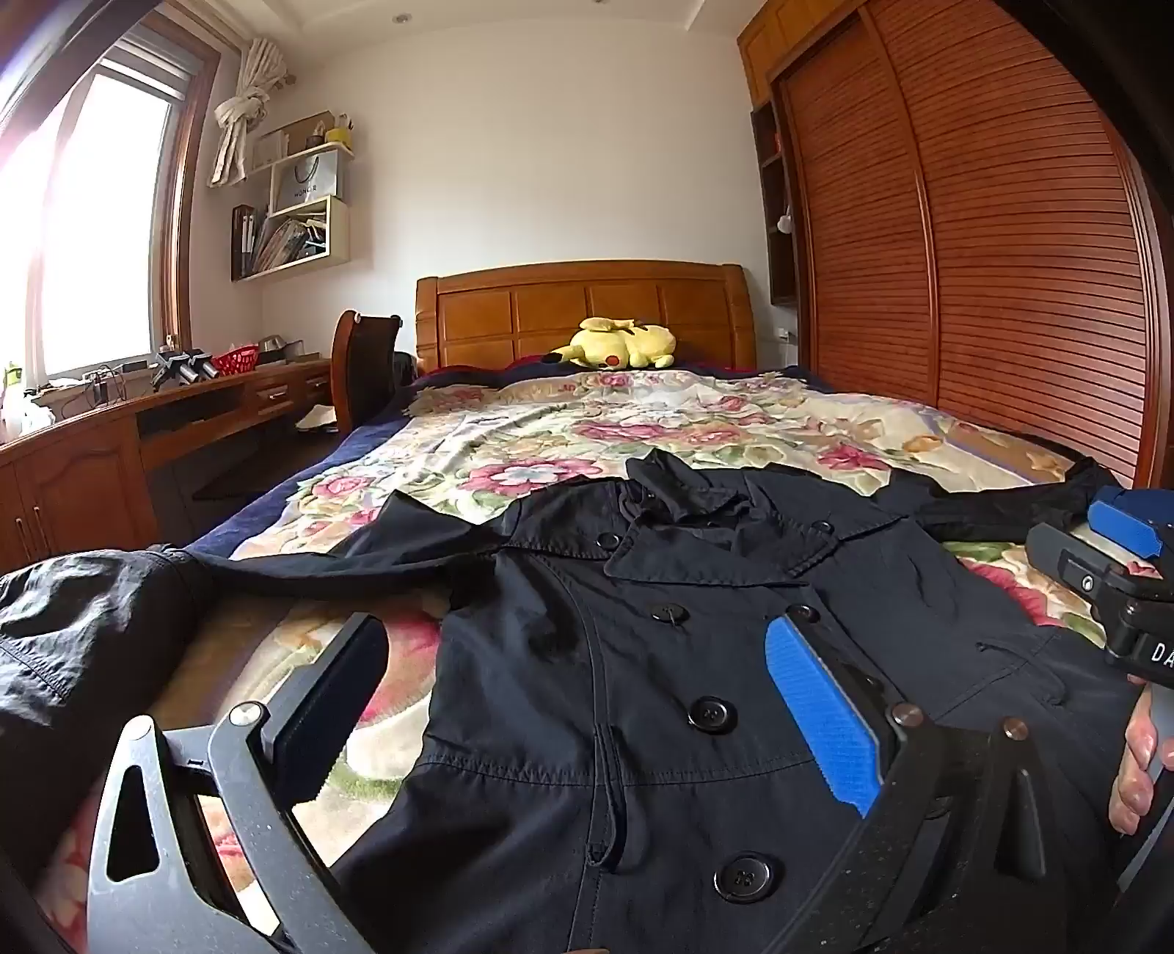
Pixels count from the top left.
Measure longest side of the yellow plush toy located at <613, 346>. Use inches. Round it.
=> It's about 15in long.
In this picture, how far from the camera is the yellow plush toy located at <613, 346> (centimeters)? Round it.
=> Close to 155cm.
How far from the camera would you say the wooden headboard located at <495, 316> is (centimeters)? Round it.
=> About 171cm.
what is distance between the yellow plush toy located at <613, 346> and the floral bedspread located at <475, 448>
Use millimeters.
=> 887mm or so.
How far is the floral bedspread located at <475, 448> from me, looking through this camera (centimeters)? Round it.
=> That's 85cm.
